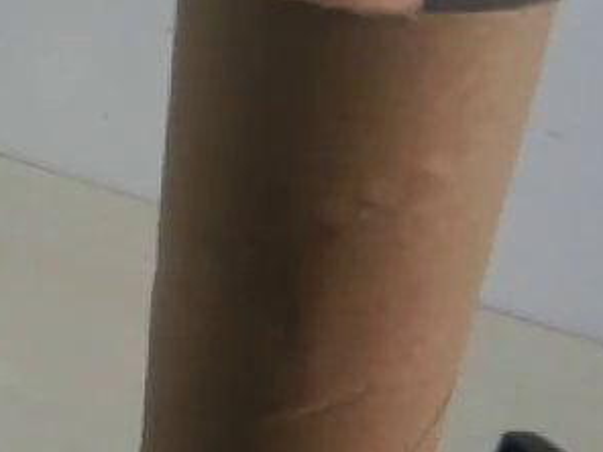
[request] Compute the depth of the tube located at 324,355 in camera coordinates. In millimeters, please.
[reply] 134
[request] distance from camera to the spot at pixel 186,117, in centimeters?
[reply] 13.2
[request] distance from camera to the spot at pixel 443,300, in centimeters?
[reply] 13.7
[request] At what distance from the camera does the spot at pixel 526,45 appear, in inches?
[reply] 4.8
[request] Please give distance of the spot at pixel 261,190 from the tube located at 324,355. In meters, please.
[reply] 0.025
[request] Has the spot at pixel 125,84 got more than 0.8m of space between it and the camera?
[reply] No
